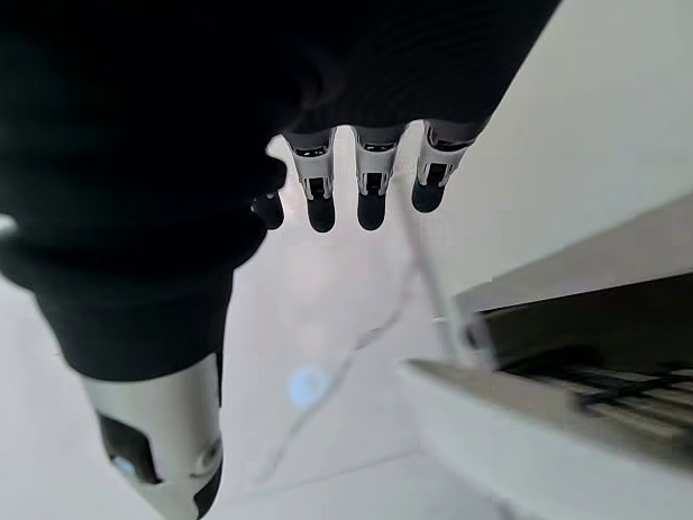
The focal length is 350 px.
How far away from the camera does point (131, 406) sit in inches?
2.44

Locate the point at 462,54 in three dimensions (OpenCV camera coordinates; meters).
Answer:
(0.023, -0.041, 0.075)

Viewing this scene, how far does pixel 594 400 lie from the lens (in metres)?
0.11

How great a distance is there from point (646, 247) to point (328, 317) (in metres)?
0.41

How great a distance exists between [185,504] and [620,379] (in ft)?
0.65

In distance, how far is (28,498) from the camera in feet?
1.42

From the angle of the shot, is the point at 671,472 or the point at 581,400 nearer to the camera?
the point at 671,472

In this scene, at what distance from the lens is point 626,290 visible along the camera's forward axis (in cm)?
18.7

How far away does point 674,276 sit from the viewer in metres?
0.16

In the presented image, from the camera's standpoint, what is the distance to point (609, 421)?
0.09 m

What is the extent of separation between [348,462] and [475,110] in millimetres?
516

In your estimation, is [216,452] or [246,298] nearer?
[216,452]

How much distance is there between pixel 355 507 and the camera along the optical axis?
0.48 m

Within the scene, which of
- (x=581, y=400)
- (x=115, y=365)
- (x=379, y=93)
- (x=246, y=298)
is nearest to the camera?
(x=115, y=365)

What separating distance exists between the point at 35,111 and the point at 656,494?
13.6 cm

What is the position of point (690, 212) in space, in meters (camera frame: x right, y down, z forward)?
(0.129, -0.018, 0.139)

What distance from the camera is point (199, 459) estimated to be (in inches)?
3.04

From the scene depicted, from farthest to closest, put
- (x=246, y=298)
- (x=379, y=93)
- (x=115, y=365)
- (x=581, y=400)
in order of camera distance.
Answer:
(x=246, y=298)
(x=581, y=400)
(x=379, y=93)
(x=115, y=365)

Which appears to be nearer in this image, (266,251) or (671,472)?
(671,472)

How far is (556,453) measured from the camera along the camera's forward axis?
10.8cm

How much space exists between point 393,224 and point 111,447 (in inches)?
20.22

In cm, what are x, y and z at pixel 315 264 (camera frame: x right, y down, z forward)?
(-4.9, 0.8, 53.9)
